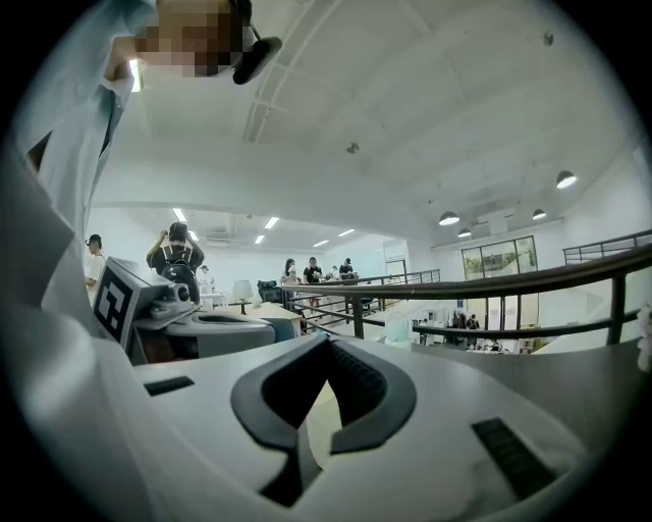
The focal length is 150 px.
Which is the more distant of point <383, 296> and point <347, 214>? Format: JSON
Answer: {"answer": "point <347, 214>"}
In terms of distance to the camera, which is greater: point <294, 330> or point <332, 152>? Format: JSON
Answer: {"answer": "point <332, 152>"}
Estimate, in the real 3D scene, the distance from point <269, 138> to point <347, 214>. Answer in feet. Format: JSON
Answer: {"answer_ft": 6.8}
